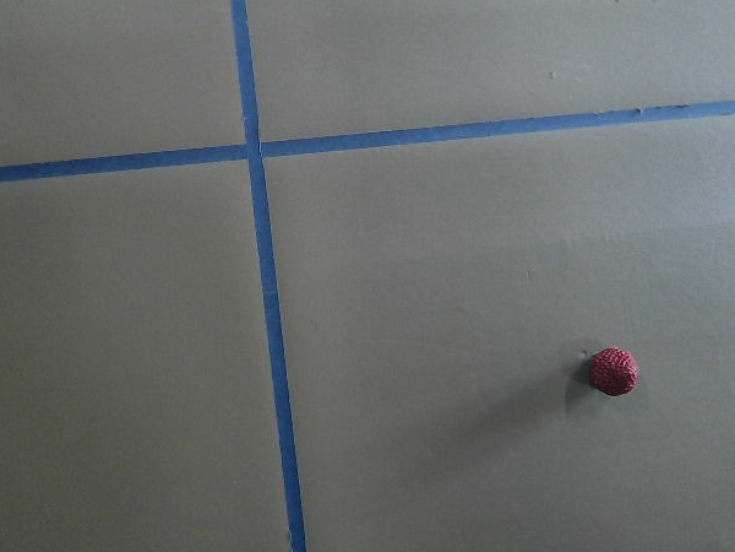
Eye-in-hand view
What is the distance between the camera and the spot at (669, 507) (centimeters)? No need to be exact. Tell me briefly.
The spot at (669, 507) sits 39 centimetres from the camera.
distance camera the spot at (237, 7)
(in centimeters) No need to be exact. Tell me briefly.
The z-distance from the camera to the spot at (237, 7) is 37 centimetres.
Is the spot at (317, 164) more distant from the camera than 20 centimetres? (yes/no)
Yes.
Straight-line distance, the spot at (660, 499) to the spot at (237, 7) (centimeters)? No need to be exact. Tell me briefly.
A string stretched from the spot at (660, 499) to the spot at (237, 7) would measure 43 centimetres.
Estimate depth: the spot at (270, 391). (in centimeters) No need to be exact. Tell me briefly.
The z-distance from the camera to the spot at (270, 391) is 36 centimetres.
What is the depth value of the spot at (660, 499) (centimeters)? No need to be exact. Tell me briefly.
The spot at (660, 499) has a depth from the camera of 39 centimetres.
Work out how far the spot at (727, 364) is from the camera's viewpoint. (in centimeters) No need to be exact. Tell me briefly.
From the lens, the spot at (727, 364) is about 39 centimetres away.
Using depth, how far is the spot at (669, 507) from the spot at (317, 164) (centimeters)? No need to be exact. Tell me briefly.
Going straight from the spot at (669, 507) to the spot at (317, 164) covers 33 centimetres.
